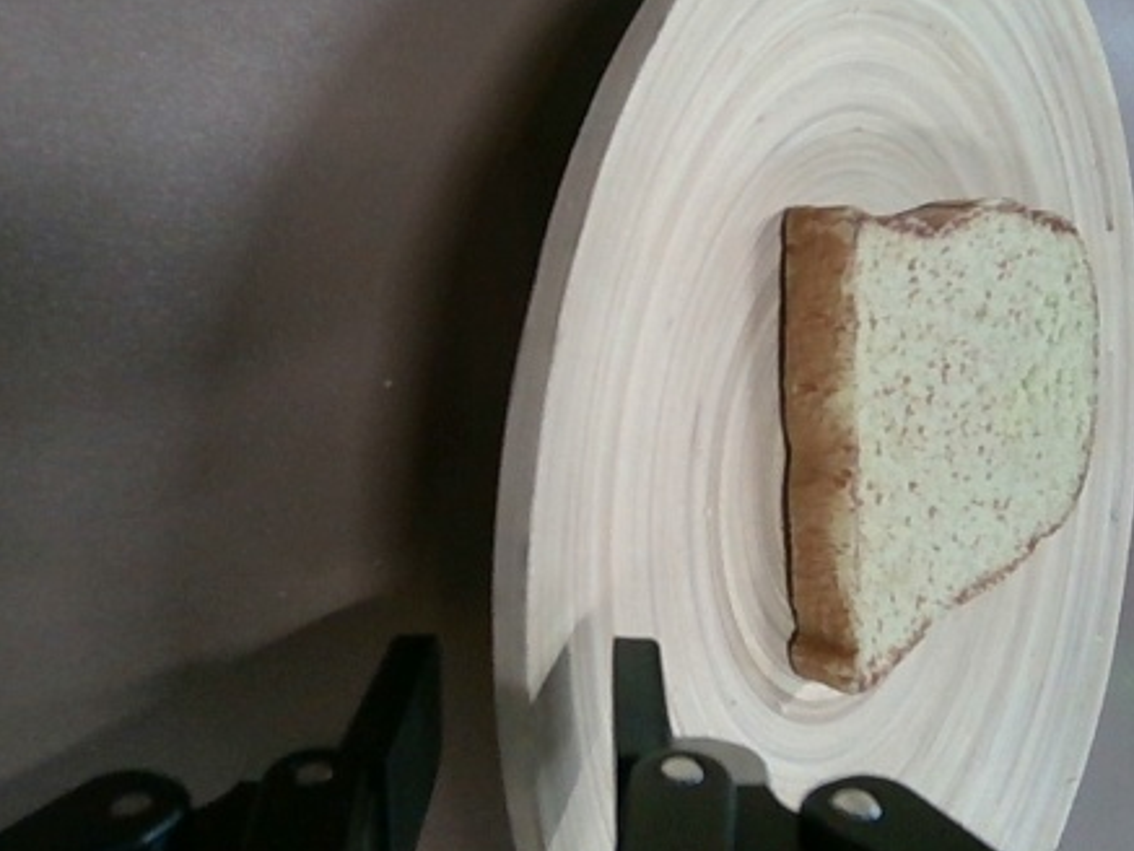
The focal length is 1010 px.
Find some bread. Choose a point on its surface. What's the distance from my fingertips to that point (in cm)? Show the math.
Where the fingertips would meet: pixel (523, 733), depth ≈ 16.4 cm
Bread: pixel (938, 323), depth ≈ 25.9 cm
Forward = object depth - fingertip depth = 25.9 - 16.4 = 9.5 cm
Right of the fingertips ≈ 10.1 cm
Down from the fingertips ≈ -7.0 cm
Distance = √(forward² + right² + down²) = √(9.5² + 10.1² + (-7.0)²) = 15.5 cm
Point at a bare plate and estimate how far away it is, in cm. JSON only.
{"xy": [870, 37], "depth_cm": 24.4}
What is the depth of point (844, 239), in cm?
23.1
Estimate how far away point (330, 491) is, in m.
0.169
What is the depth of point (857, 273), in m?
0.233
